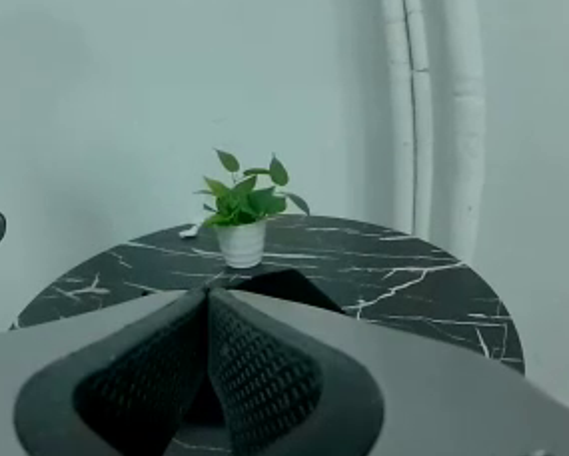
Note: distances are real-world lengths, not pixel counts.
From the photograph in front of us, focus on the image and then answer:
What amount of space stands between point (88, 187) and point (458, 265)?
2.681ft

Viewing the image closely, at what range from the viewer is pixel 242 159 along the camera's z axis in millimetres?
881

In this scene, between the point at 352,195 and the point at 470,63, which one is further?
the point at 352,195

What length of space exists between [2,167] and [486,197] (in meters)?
1.181

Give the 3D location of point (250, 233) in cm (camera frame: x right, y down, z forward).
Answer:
(-6.2, 1.0, 56.9)

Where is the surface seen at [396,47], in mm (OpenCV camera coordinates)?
(329, -468, 732)

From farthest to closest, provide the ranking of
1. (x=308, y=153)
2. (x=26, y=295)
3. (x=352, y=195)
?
(x=352, y=195)
(x=308, y=153)
(x=26, y=295)

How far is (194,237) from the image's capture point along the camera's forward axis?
2.466 feet

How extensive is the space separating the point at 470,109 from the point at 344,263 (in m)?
0.471

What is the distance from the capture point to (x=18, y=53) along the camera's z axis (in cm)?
43.5

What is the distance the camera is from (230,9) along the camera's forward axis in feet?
2.347

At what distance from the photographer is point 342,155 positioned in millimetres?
1124

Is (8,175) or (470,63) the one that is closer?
(8,175)

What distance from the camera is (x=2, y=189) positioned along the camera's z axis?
0.509 m

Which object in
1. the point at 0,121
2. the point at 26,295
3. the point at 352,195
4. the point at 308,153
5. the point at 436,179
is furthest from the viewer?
the point at 352,195

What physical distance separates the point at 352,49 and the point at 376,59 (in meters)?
0.110

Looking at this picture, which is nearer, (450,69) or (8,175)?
(8,175)

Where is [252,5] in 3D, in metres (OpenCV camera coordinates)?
(-0.068, -0.664, 0.751)

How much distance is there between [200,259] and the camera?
2.118 ft

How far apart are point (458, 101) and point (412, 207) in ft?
1.052

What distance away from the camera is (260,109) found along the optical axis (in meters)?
0.869

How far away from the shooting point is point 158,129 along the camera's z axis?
2.312ft

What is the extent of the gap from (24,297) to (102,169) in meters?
0.396
